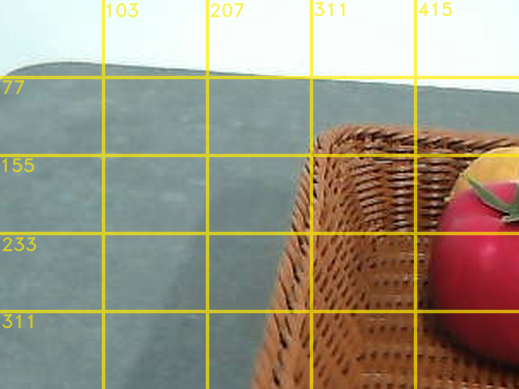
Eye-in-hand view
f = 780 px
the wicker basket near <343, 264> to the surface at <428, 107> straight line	35.7 cm.
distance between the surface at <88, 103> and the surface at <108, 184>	16.0 cm.
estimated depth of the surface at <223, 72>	75.4 cm.
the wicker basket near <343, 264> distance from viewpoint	36.2 cm.
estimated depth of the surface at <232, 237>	45.8 cm.
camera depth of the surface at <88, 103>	65.8 cm.
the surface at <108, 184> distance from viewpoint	51.9 cm.
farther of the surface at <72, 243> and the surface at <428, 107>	The surface at <428, 107>.
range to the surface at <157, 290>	40.4 cm.
